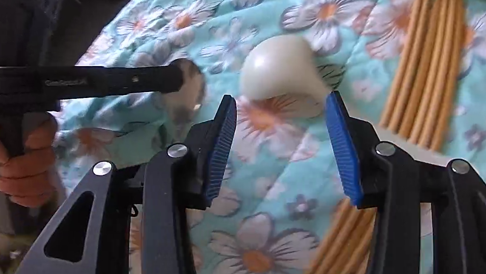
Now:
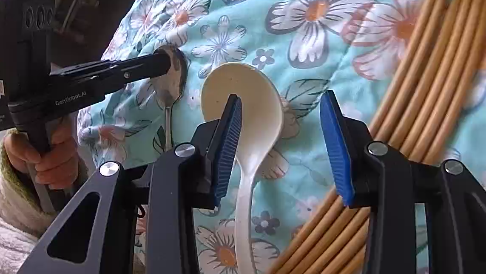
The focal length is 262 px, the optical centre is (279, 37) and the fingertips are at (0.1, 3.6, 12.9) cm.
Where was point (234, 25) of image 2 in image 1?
[246, 25]
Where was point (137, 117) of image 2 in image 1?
[127, 119]
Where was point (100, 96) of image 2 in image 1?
[101, 90]
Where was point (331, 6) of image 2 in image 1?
[340, 7]
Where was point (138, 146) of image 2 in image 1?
[128, 148]
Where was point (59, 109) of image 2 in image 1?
[49, 91]
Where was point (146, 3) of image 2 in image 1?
[139, 11]
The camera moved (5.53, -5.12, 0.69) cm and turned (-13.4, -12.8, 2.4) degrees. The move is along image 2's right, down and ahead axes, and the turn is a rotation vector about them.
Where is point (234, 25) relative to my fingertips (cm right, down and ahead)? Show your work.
Same point in image 1: (246, 25)
Lens distortion: small
Corrected for the turn = (246, 25) rotated by (13.4, 12.8, -2.4) degrees = (303, -38)
Shift in x = 303 - 234 = 69 px
Pixels from centre = 303 - 279 = 24 px
Depth = (focal length × move right - pixels from centre × move ahead) / shift = (262 × 5.53 - 24 × 0.69) / 69 = (1448.86 - 16.56) / 69 = 1432.3 / 69 = 20.8 cm
Right of the camera = (x - centre x) × depth / focal length = (234 - 279) × 20.8 / 262 = -3.6 cm
Down from the camera = (y - centre y) × depth / focal length = (25 - 37) × 20.8 / 262 = -1.0 cm
Offset = (right, down, depth) - fingertips = (-3.6, -1.0, 20.8) - (0.1, 3.6, 12.9) = (-3.7, -4.6, 7.9) cm
Is that point where the fingertips would close? no
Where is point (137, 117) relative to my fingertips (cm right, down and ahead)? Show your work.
Same point in image 1: (127, 119)
Lens distortion: noticeable, but triangulation still works here
Corrected for the turn = (127, 119) rotated by (13.4, 12.8, -2.4) degrees = (204, 55)
Shift in x = 204 - 137 = 67 px
Pixels from centre = 204 - 279 = -75 px
Depth = (focal length × move right - pixels from centre × move ahead) / shift = (262 × 5.53 - (-75) × 0.69) / 67 = (1448.86 - (-51.75)) / 67 = 1500.61 / 67 = 22.4 cm
Right of the camera ≈ -14.1 cm
Down from the camera ≈ 7.9 cm
Offset = (right, down, depth) - fingertips = (-14.1, 7.9, 22.4) - (0.1, 3.6, 12.9) = (-14.2, 4.3, 9.5) cm
Is that point where the fingertips would close? no
